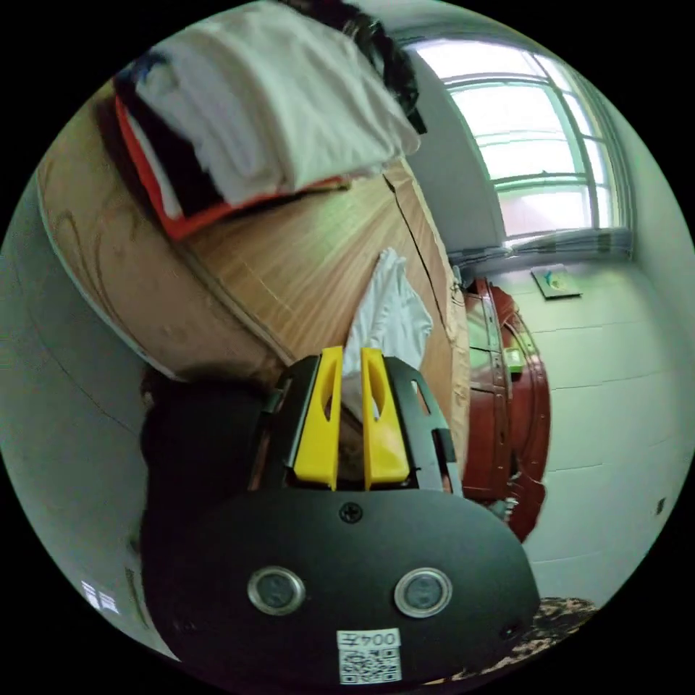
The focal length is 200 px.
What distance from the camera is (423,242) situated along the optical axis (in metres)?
1.194

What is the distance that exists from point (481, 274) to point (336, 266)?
10.783ft

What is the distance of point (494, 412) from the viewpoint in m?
1.365

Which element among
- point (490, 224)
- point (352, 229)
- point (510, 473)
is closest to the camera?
point (352, 229)

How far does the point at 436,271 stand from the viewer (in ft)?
4.692

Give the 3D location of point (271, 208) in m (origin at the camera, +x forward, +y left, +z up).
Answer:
(0.291, 0.138, 0.255)

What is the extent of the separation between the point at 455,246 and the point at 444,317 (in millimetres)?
2017

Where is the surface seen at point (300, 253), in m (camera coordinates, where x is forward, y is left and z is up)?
(0.338, 0.090, 0.181)

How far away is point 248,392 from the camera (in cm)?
27.4

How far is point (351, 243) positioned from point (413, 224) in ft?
2.801

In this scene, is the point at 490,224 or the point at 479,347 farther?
the point at 490,224

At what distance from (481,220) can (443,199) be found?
63.5 centimetres

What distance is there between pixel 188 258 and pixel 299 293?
0.589 ft

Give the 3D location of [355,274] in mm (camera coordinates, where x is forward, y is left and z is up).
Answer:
(481, -13, 193)

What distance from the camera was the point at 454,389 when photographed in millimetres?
1407

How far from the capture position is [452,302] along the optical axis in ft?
6.087

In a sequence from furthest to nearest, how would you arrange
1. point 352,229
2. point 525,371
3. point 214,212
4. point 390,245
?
point 525,371, point 390,245, point 352,229, point 214,212

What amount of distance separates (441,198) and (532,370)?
234.7 centimetres

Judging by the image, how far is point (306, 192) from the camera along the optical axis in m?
0.365

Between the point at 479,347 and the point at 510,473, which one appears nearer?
the point at 510,473

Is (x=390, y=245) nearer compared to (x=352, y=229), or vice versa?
(x=352, y=229)

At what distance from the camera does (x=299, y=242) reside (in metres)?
0.337

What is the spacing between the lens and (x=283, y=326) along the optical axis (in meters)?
0.292
